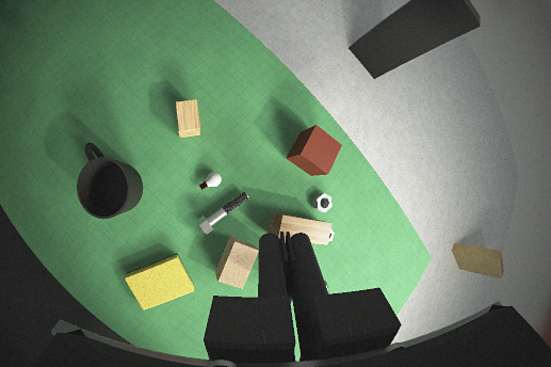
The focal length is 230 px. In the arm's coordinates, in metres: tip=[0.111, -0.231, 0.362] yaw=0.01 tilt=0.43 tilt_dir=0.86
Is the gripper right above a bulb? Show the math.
Bulb: at (211, 180)
Where the gripper would land: (215, 203)
Gap right in the picture ≈ -0.009 m
Gap up in the picture ≈ 0.037 m
Picture right, in the arm's axes = (cos(yaw), sin(yaw)) = (cos(0.01), sin(0.01)) = (1.000, 0.010)
Picture up, in the arm's axes = (-sin(yaw), cos(yaw)) = (-0.010, 1.000)
Move = gap right × picture right + gap up × picture up = -0.009 × (1.000, 0.010) + 0.037 × (-0.010, 1.000) = (-0.009, 0.037) m
Goal = tip + move = (0.111, -0.231) + (-0.009, 0.037) = (0.102, -0.194) m
Distance to move = √((-0.009)² + 0.037²) = 0.038 m
Lined up (within 0.02 m)? 0.038 ≥ 0.02, so no
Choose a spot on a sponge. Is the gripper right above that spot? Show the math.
Sponge: at (160, 282)
Where the gripper would land: (215, 203)
Gap right in the picture ≈ -0.098 m
Gap up in the picture ≈ -0.127 m
Picture right, in the arm's axes = (cos(yaw), sin(yaw)) = (cos(0.01), sin(0.01)) = (1.000, 0.010)
Picture up, in the arm's axes = (-sin(yaw), cos(yaw)) = (-0.010, 1.000)
Move = gap right × picture right + gap up × picture up = -0.098 × (1.000, 0.010) + (-0.127) × (-0.010, 1.000) = (-0.097, -0.128) m
Goal = tip + move = (0.111, -0.231) + (-0.097, -0.128) = (0.014, -0.359) m
Distance to move = √((-0.097)² + (-0.128)²) = 0.161 m
Lined up (within 0.02 m)? 0.161 ≥ 0.02, so no
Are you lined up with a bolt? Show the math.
Bolt: at (221, 212)
Where the gripper would land: (215, 203)
Gap right in the picture ≈ 0.007 m
Gap up in the picture ≈ -0.013 m
Picture right, in the arm's axes = (cos(yaw), sin(yaw)) = (cos(0.01), sin(0.01)) = (1.000, 0.010)
Picture up, in the arm's axes = (-sin(yaw), cos(yaw)) = (-0.010, 1.000)
Move = gap right × picture right + gap up × picture up = 0.007 × (1.000, 0.010) + (-0.013) × (-0.010, 1.000) = (0.007, -0.013) m
Goal = tip + move = (0.111, -0.231) + (0.007, -0.013) = (0.118, -0.244) m
Distance to move = √(0.007² + (-0.013)²) = 0.015 m
Lined up (within 0.02 m)? 0.015 < 0.02, so yes
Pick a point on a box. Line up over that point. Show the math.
Box: at (236, 262)
Where the gripper would land: (215, 203)
Gap right in the picture ≈ 0.026 m
Gap up in the picture ≈ -0.091 m
Picture right, in the arm's axes = (cos(yaw), sin(yaw)) = (cos(0.01), sin(0.01)) = (1.000, 0.010)
Picture up, in the arm's axes = (-sin(yaw), cos(yaw)) = (-0.010, 1.000)
Move = gap right × picture right + gap up × picture up = 0.026 × (1.000, 0.010) + (-0.091) × (-0.010, 1.000) = (0.027, -0.091) m
Goal = tip + move = (0.111, -0.231) + (0.027, -0.091) = (0.138, -0.322) m
Distance to move = √(0.027² + (-0.091)²) = 0.095 m
Lined up before moving (within 0.02 m)? 0.095 ≥ 0.02, so no
